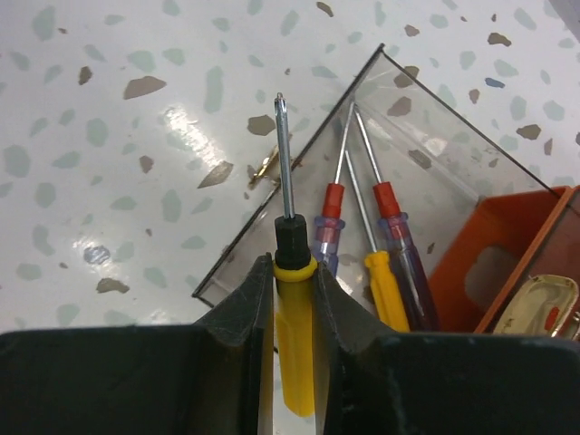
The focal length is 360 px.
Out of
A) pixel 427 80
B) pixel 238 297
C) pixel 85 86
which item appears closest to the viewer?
pixel 238 297

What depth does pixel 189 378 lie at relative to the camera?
3.6 centimetres

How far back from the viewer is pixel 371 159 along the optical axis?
245mm

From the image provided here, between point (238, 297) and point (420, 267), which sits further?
point (420, 267)

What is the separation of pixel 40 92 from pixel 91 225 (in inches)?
3.50

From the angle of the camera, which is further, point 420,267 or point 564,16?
point 564,16

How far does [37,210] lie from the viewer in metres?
0.22

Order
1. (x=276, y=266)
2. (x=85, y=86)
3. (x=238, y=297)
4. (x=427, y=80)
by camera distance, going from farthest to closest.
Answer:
(x=427, y=80), (x=85, y=86), (x=276, y=266), (x=238, y=297)

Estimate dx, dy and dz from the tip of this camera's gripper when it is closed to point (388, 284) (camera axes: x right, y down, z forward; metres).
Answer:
(0.060, 0.021, 0.080)

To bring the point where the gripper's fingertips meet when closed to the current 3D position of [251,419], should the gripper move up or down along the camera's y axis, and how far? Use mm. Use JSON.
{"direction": "down", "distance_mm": 19}

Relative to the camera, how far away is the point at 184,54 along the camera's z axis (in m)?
0.23

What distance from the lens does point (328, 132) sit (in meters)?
0.25

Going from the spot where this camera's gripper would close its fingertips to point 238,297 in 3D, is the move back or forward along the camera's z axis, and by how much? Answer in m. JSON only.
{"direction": "back", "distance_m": 0.050}

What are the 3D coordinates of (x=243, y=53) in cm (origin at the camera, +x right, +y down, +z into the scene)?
(-3.7, -11.5, 24.0)

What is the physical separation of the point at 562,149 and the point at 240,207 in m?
0.25

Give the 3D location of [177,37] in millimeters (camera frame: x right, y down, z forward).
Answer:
(-80, -123, 234)

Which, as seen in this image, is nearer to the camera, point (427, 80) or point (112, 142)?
point (112, 142)

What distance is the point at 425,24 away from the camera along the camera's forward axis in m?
0.26

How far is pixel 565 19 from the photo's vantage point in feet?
0.91

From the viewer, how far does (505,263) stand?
0.26 metres

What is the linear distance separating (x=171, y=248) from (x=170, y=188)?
40mm

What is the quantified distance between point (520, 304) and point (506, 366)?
14.2 centimetres

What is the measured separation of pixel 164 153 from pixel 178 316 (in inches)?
4.20

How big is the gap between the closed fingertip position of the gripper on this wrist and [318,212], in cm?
10.1

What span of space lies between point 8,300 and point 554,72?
16.40 inches

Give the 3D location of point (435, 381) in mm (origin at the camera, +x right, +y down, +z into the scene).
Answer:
(12, 14, 30)

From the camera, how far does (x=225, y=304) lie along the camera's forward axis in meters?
0.09
